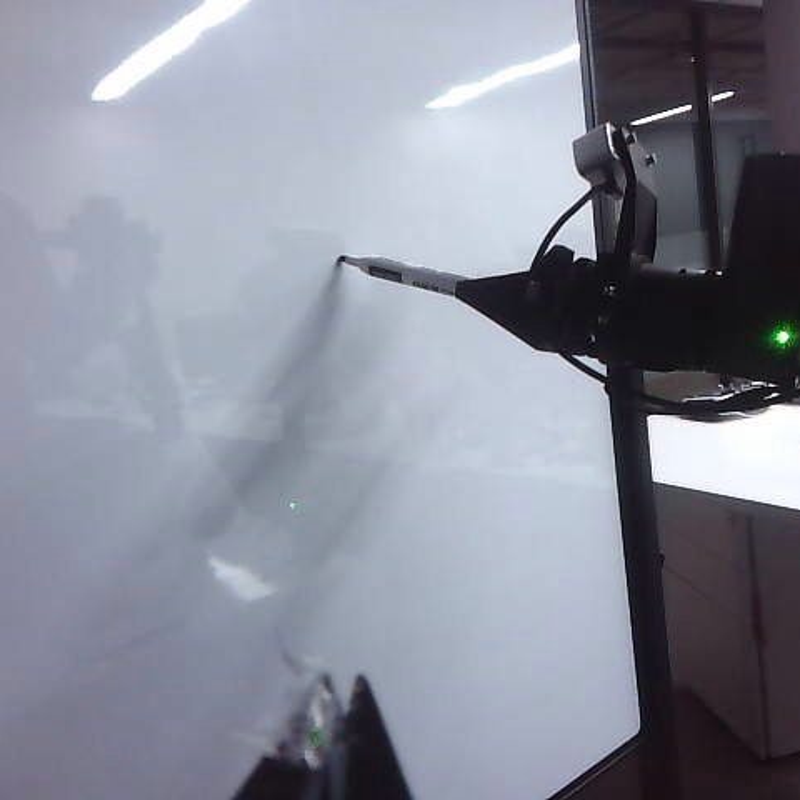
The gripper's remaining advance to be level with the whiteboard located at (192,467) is 32.3 centimeters.
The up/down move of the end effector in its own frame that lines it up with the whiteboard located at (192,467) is 18.2 centimeters down.
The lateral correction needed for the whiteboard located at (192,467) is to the left.
